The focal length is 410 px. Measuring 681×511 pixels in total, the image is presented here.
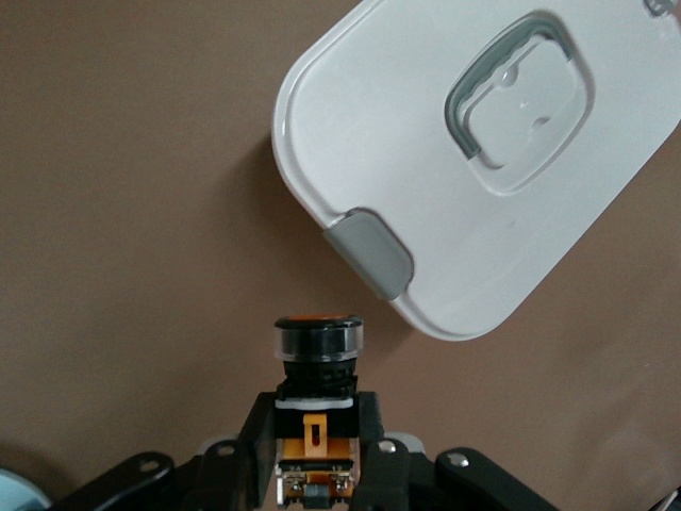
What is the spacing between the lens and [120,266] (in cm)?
36.2

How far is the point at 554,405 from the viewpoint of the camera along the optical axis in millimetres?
552

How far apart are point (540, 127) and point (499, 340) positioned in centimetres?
28.6

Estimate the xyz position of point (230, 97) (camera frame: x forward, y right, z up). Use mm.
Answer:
(375, -104, 149)

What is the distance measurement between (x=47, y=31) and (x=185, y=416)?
1.146 feet

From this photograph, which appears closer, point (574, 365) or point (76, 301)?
point (76, 301)

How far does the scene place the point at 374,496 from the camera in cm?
8.9

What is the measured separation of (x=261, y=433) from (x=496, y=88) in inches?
10.74

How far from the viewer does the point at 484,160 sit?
0.298 metres

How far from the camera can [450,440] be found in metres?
0.502

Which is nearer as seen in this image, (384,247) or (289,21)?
(384,247)

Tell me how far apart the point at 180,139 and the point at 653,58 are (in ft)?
1.323

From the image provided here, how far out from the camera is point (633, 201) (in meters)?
0.556

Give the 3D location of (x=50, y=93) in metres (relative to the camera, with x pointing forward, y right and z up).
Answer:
(0.330, -0.237, 0.135)

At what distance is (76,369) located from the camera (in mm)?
359

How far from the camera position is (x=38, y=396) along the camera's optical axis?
1.157 feet

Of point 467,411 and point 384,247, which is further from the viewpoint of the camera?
point 467,411
